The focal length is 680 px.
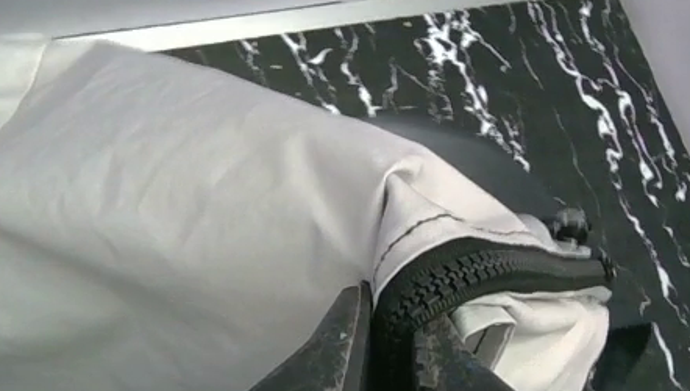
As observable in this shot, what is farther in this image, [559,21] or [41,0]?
[559,21]

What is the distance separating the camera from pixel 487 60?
0.61 metres

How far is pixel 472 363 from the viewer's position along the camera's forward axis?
97 millimetres

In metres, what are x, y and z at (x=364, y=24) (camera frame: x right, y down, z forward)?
(0.018, -0.142, 0.569)

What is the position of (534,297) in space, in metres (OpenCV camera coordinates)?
(0.040, 0.021, 0.136)

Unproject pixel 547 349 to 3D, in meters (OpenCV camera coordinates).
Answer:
(0.043, 0.033, 0.139)

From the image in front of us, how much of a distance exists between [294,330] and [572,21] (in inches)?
23.45

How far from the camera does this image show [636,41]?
69.9cm

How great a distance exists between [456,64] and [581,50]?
0.512ft

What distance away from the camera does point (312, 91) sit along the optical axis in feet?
1.74

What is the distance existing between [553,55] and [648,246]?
204mm

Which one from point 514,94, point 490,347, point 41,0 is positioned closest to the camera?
point 490,347

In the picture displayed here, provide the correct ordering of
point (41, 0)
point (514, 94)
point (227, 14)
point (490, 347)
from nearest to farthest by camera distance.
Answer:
1. point (490, 347)
2. point (41, 0)
3. point (227, 14)
4. point (514, 94)

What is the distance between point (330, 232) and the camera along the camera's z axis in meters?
0.16

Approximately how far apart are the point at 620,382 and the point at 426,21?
0.35 metres

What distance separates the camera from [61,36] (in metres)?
0.48

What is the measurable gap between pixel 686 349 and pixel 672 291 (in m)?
0.05

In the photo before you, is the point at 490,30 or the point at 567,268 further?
the point at 490,30

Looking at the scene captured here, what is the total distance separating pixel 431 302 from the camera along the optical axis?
0.12 meters

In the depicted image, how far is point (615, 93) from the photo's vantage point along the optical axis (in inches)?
26.09

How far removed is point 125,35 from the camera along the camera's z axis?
49.0 centimetres

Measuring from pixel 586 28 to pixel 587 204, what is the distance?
0.19 metres

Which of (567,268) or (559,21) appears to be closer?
(567,268)
